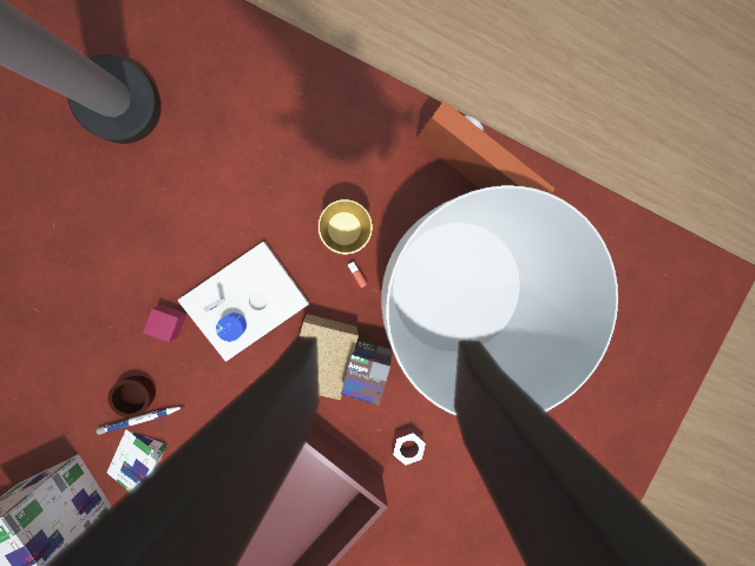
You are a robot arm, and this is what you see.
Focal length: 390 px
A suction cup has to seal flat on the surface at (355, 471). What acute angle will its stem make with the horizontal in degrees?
0 deg
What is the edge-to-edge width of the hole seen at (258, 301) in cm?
2.3 cm
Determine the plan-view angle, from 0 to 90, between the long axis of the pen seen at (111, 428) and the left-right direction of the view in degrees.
15 deg
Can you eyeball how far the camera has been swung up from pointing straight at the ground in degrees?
9 deg
